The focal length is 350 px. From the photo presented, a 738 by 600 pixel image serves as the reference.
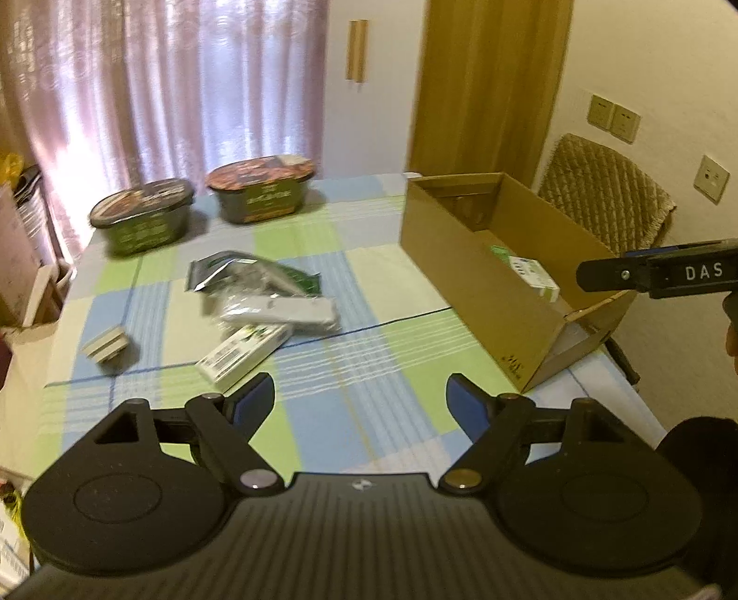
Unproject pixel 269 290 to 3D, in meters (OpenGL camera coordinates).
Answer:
(-0.128, 0.012, -0.438)

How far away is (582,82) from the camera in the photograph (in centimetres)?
72.7

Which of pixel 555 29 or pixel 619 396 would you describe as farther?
pixel 555 29

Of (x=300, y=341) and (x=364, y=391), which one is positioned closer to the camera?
(x=364, y=391)

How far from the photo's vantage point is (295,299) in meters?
0.430

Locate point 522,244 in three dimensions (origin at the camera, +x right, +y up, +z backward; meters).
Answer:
(0.283, 0.101, -0.595)

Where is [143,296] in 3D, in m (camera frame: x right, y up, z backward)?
(-0.345, 0.004, -0.455)

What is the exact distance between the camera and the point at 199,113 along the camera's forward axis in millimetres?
1218

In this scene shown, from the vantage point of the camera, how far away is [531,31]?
66.1 centimetres

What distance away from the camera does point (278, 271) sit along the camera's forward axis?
1.479 feet

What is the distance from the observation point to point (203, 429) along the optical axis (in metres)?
0.076

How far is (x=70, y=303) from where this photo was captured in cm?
41.9

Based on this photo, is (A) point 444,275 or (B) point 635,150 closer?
(A) point 444,275

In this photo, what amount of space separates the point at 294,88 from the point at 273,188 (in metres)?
1.032

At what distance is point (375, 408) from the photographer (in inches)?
14.61

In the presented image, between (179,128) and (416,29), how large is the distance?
1.104m

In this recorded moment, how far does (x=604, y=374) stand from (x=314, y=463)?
415mm

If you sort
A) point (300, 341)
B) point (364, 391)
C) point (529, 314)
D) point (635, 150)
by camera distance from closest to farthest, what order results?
point (529, 314) < point (364, 391) < point (300, 341) < point (635, 150)

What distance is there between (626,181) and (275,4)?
1410mm

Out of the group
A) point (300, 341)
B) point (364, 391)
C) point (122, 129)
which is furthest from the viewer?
point (122, 129)

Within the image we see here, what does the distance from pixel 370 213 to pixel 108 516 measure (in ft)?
2.217

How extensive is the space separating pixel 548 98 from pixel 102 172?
67.65 inches

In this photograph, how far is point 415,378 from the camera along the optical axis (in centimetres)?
40.5
